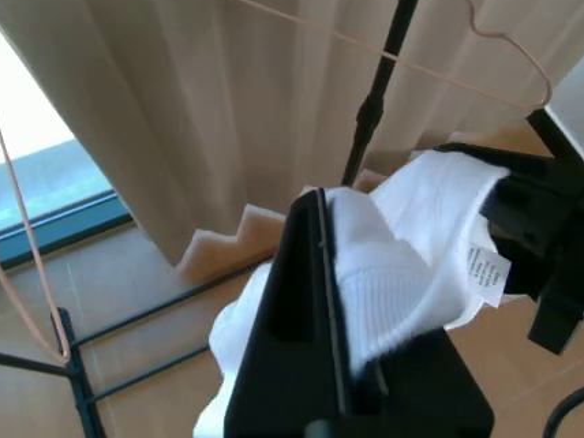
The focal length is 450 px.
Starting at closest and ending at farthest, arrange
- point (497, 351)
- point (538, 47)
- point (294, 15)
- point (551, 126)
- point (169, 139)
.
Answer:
point (294, 15), point (169, 139), point (538, 47), point (497, 351), point (551, 126)

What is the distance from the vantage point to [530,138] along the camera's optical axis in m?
1.65

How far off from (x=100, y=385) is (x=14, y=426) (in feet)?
0.79

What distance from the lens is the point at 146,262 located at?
1.41m

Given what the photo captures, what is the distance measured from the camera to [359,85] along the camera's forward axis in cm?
100.4

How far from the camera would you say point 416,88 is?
112.0 centimetres

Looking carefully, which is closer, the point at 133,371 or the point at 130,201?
the point at 130,201

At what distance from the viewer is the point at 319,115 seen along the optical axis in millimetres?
1101

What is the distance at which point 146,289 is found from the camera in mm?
1377

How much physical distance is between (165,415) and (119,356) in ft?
0.71

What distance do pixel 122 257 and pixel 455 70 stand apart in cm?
109.2

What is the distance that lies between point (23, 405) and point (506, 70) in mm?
1629

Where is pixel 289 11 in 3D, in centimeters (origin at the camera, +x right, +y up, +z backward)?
(-0.4, 32.9, -71.4)

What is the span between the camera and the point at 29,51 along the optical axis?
0.60m

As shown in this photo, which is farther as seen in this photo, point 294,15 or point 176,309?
point 176,309

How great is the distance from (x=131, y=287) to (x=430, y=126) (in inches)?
40.59

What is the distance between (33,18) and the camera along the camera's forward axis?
57.4 cm

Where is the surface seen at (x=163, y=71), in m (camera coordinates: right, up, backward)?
(-0.208, 0.237, -0.726)

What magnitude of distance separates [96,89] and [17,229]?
2.806 ft

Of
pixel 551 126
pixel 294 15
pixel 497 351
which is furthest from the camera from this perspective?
pixel 551 126

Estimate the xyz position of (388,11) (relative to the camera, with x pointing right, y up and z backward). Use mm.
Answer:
(174, 376, -814)

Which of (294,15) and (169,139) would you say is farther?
(169,139)

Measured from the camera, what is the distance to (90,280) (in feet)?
4.53
